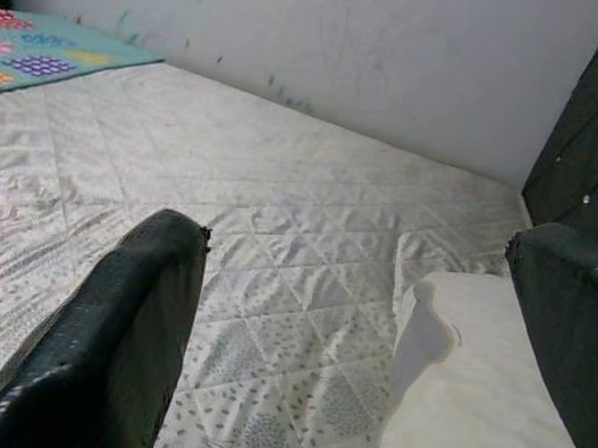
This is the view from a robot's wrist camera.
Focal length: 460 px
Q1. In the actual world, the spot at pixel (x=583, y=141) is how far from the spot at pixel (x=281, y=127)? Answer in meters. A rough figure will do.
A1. roughly 0.73 m

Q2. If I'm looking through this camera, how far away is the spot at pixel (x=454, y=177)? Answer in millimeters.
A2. roughly 1258 mm

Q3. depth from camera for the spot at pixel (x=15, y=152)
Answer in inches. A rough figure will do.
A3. roughly 33 in

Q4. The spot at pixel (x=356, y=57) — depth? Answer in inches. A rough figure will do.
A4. roughly 52 in

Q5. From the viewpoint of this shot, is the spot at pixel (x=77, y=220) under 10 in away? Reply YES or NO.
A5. NO

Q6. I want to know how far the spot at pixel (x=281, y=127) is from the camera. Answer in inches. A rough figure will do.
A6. roughly 50 in

